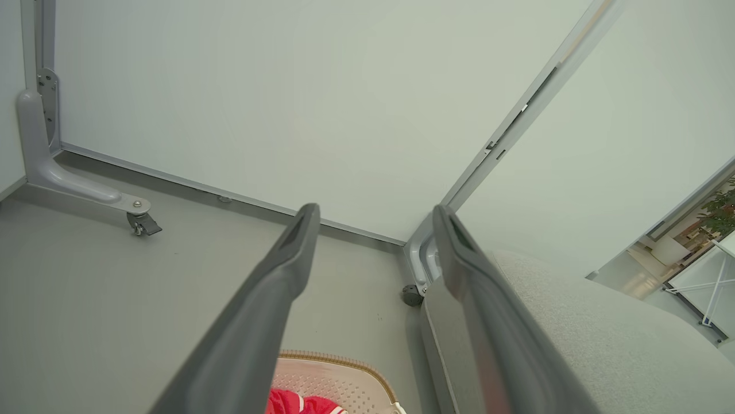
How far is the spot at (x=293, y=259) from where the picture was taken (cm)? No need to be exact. The camera is 8 centimeters from the spot at (x=293, y=259).
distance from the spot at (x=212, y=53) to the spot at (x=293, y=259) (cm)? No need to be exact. I'd say 61 centimeters.
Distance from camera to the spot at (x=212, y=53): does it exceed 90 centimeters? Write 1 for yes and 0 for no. 0
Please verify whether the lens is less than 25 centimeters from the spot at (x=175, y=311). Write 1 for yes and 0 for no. 0
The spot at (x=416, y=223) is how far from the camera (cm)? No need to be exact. Close to 91 centimeters.
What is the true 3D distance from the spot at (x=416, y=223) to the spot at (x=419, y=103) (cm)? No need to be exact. 39 centimeters
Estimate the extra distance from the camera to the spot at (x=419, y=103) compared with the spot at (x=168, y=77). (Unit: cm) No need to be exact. By about 13 centimeters.
